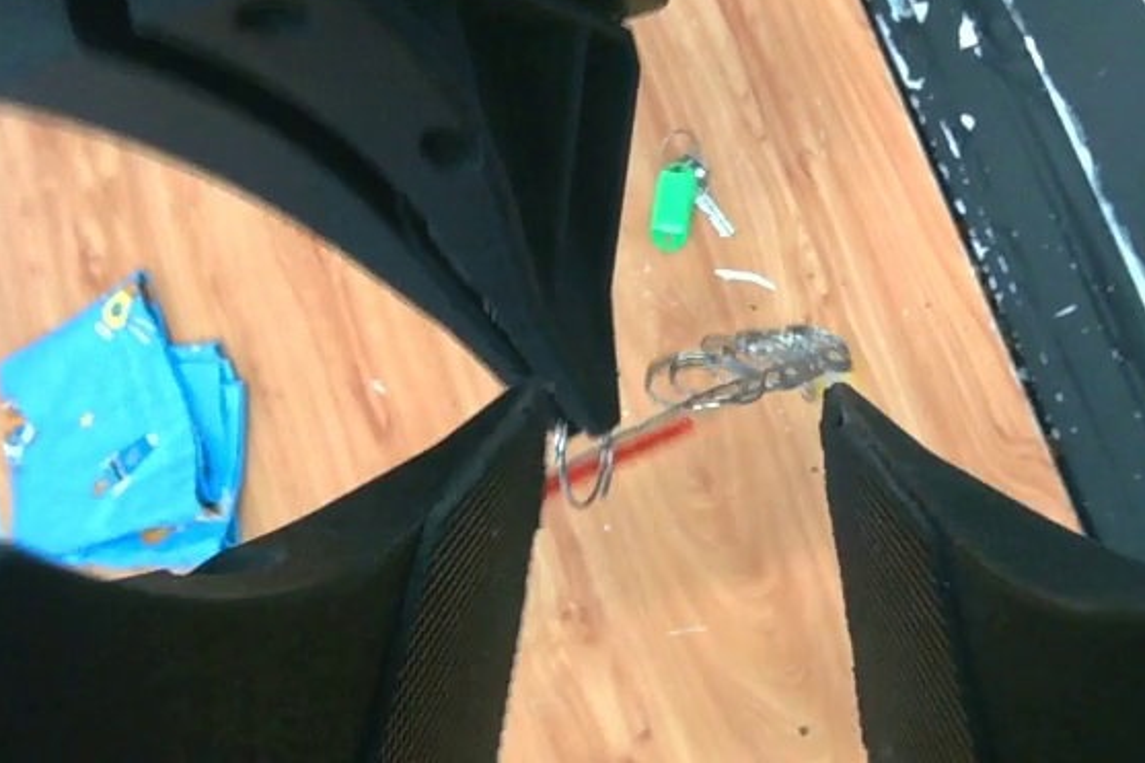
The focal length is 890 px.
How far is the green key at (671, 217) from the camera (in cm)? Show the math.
Actual span ~ 4.8 cm
Edges: (664, 249), (684, 163)
Span in pixels = sqrt((684 - 664)**2 + (249 - 163)**2) = 88 px
Depth = focal length * actual span / span in pixels = 890 * 4.8 / 88 = 48.5 cm
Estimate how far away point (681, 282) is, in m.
0.491
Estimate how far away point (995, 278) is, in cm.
44.0
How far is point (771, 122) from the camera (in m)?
0.477
